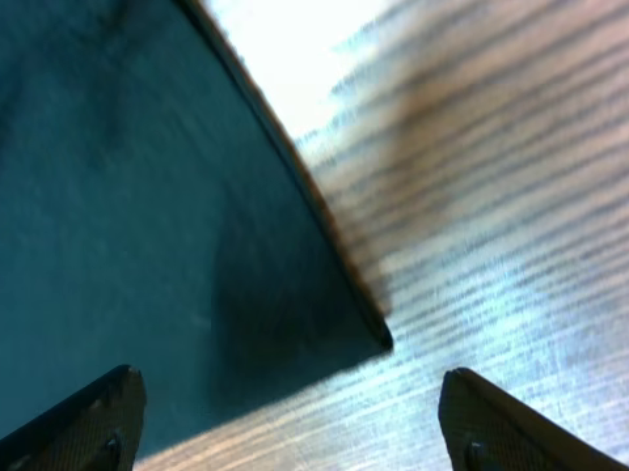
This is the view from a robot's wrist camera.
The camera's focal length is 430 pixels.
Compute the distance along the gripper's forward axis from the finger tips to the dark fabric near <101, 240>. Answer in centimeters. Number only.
5.7
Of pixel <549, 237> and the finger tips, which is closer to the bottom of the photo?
The finger tips.
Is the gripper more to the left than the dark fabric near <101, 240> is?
No.
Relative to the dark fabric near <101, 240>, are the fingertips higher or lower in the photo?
Lower.
